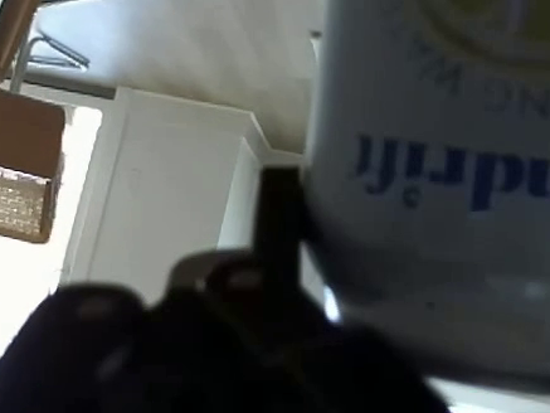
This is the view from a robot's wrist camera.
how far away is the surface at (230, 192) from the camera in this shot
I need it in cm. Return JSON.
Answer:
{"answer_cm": 478.2}
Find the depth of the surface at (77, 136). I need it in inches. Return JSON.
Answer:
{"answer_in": 199.7}
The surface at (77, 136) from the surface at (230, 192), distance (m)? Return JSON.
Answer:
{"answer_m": 0.952}
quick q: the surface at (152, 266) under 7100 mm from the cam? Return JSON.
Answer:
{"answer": true}
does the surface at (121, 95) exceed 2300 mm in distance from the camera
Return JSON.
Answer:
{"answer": true}
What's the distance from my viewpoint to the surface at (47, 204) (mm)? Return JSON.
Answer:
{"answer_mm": 3164}
